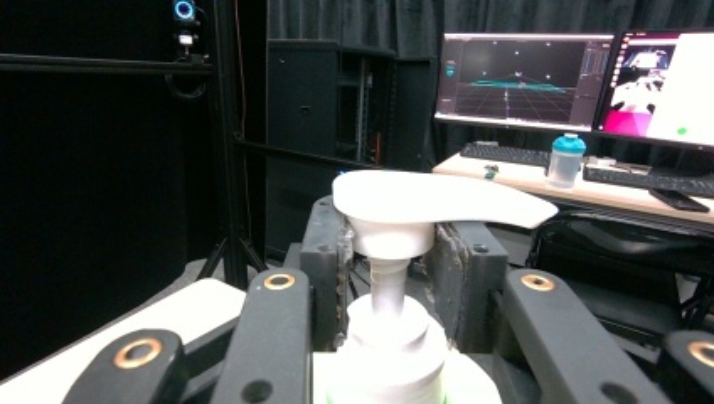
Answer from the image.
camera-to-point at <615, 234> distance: 3.5 feet
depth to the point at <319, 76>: 5.2 feet
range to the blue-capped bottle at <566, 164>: 3.6 feet
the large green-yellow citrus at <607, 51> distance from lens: can't see any large green-yellow citrus
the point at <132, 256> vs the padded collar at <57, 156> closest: not in frame
